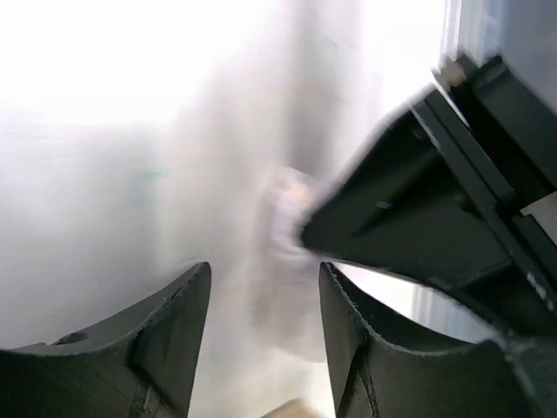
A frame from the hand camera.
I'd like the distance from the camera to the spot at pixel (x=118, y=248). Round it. 5 inches.
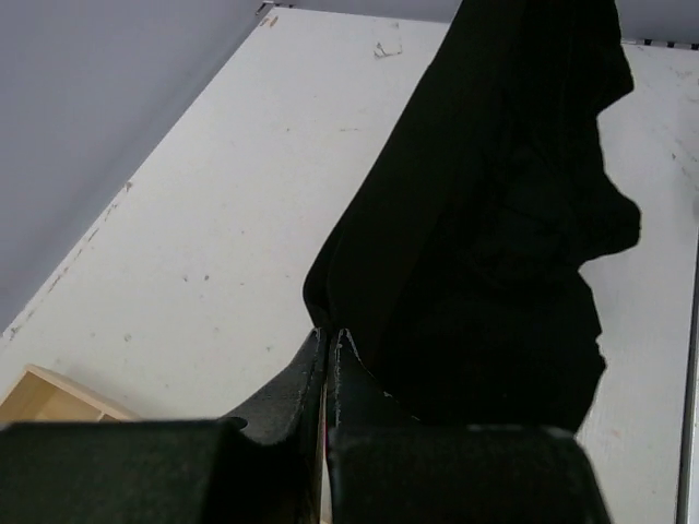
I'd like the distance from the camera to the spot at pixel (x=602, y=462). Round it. 14 inches.
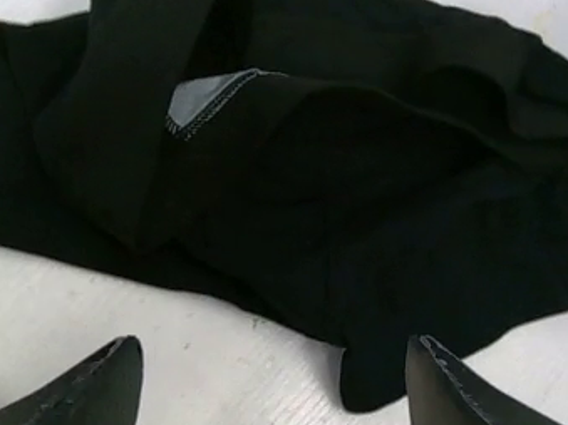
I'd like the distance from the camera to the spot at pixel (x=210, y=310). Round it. 11 inches.
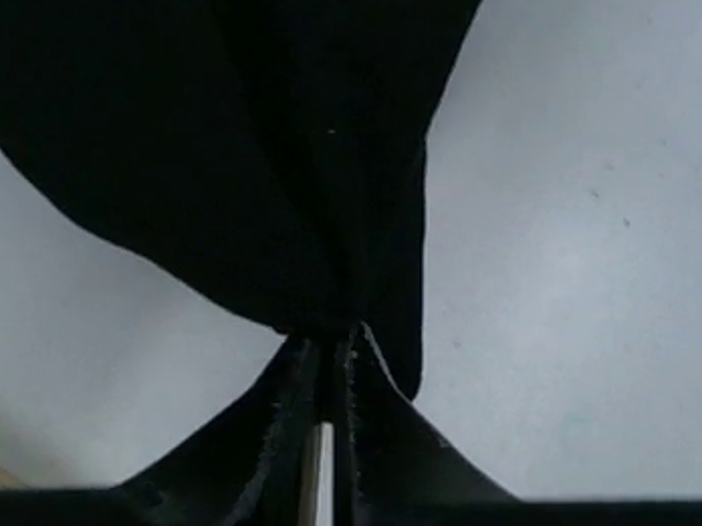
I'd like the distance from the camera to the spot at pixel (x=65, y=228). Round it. 13 inches.
